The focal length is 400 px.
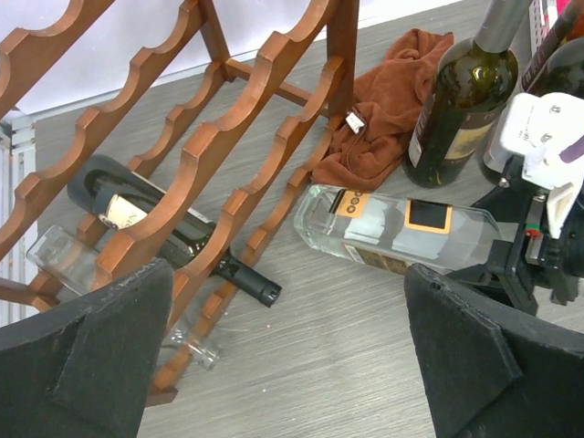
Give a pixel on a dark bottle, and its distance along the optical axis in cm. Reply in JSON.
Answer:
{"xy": [126, 213], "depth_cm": 46.7}

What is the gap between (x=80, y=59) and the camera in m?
0.592

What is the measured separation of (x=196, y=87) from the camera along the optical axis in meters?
0.624

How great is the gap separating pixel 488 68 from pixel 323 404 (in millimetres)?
385

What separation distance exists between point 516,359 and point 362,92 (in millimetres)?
535

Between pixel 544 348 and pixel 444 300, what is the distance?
41 millimetres

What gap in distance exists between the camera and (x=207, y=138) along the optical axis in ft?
0.938

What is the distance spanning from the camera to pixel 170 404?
0.464 meters

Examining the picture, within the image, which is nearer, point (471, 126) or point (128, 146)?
point (471, 126)

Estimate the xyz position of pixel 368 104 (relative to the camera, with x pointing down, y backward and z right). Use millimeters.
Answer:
(-156, -538, 104)

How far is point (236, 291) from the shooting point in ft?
1.652

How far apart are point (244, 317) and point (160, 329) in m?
0.366

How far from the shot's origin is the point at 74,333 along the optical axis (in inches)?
3.30

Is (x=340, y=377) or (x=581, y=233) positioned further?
(x=340, y=377)

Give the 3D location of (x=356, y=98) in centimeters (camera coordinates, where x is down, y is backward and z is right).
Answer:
(-17.4, -56.6, 9.2)

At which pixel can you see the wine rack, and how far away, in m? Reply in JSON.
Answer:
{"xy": [209, 155], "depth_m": 0.292}

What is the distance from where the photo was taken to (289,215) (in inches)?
21.06

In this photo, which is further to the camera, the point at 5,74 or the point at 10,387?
the point at 5,74

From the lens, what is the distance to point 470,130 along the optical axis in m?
0.395

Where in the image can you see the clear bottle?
(382, 233)

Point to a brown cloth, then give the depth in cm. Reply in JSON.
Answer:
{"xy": [382, 101], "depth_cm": 53.4}
